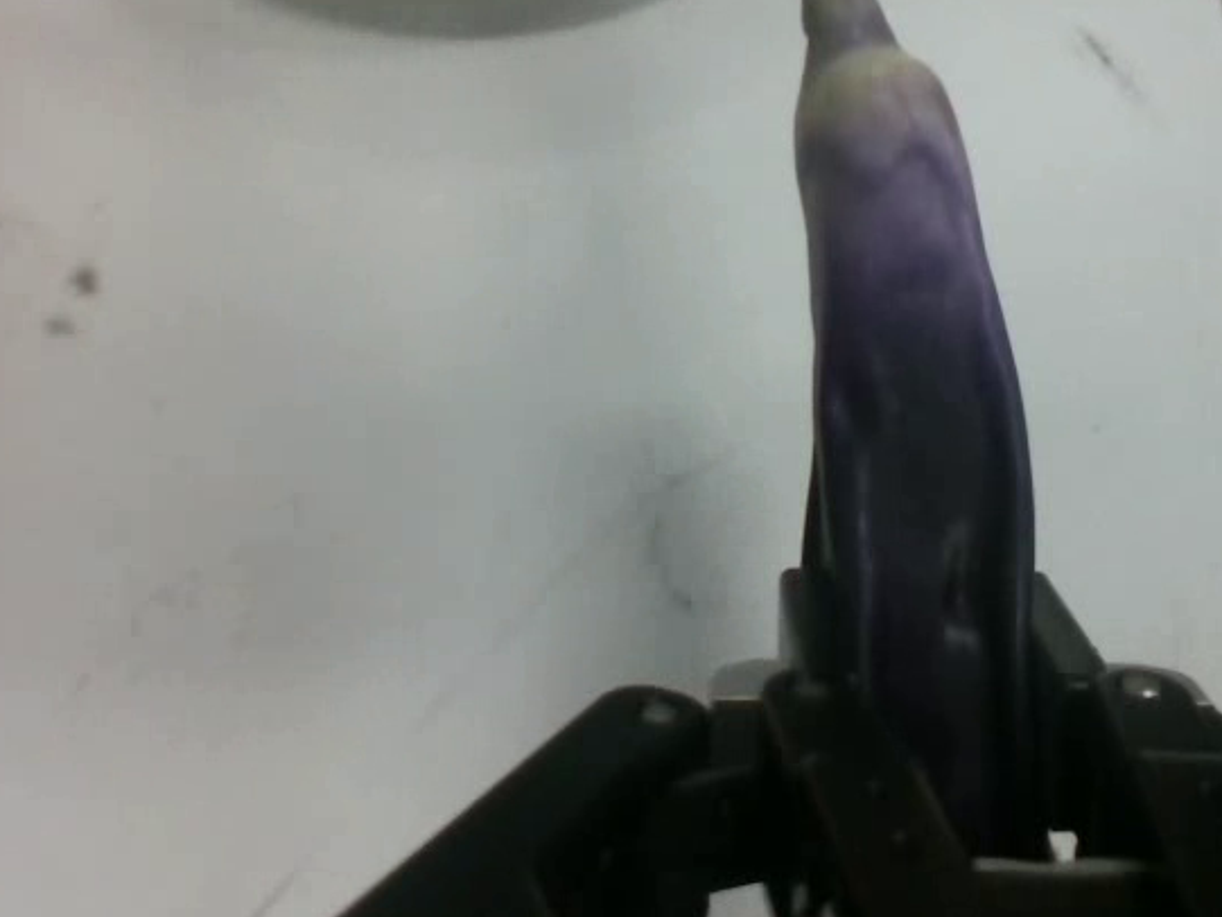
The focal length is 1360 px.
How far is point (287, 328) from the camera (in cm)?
31.2
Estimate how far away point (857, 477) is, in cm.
15.4
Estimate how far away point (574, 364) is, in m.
0.312
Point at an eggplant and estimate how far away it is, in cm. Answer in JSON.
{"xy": [920, 520], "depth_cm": 15.3}
